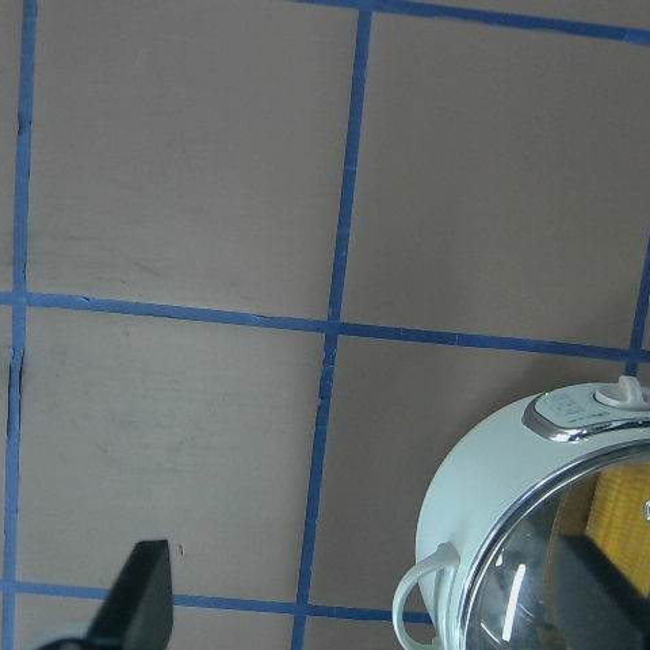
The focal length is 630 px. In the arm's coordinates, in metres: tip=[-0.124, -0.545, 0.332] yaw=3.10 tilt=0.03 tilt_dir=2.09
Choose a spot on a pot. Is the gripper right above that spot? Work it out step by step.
Pot: pixel (481, 488)
Spot straight below the gripper: (316, 343)
Gap right in the picture ≈ 0.105 m
Gap up in the picture ≈ -0.083 m
Picture right, in the arm's axes = (cos(yaw), sin(yaw)) = (cos(3.10), sin(3.10)) = (-0.999, 0.042)
Picture up, in the arm's axes = (-sin(yaw), cos(yaw)) = (-0.042, -0.999)
Move = gap right × picture right + gap up × picture up = 0.105 × (-0.999, 0.042) + (-0.083) × (-0.042, -0.999) = (-0.101, 0.087) m
Target = tip + move = (-0.124, -0.545) + (-0.101, 0.087) = (-0.225, -0.458) m
Distance to move = √((-0.101)² + 0.087²) = 0.133 m
Lined up (within 0.02 m)? 0.133 ≥ 0.02, so no
